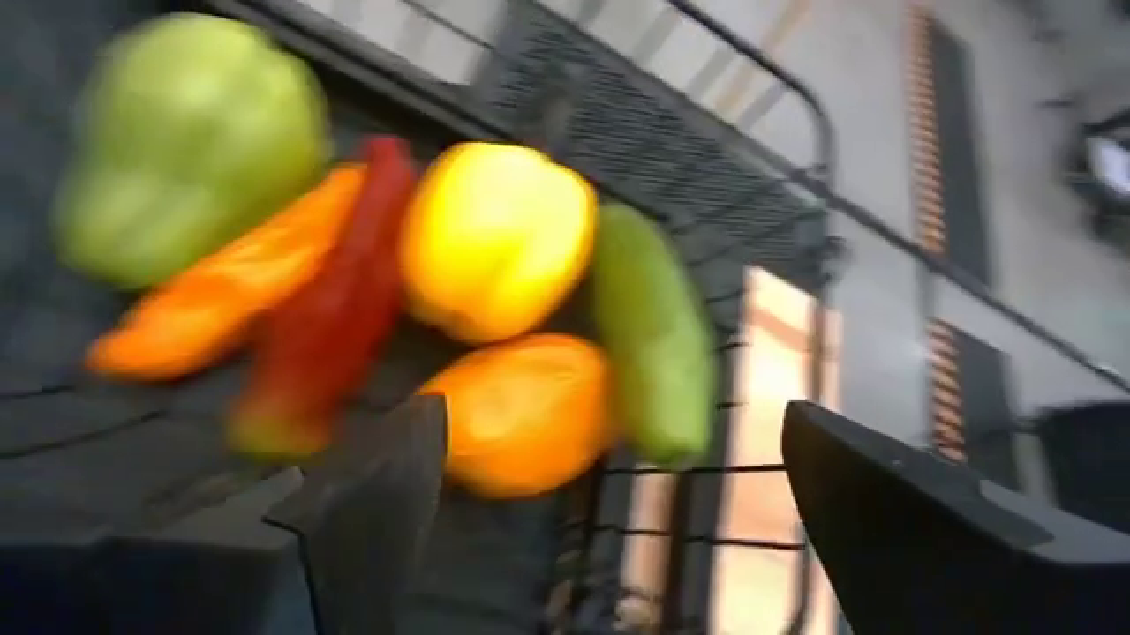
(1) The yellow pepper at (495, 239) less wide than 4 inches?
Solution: Yep.
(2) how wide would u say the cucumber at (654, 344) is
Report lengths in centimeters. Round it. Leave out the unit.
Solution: 4
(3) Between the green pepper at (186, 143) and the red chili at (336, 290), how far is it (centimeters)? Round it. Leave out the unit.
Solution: 7
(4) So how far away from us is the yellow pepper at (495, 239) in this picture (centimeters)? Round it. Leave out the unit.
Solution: 22
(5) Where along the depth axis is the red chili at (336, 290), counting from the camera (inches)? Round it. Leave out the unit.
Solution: 8
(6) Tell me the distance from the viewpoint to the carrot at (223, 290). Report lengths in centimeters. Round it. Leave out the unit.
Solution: 20
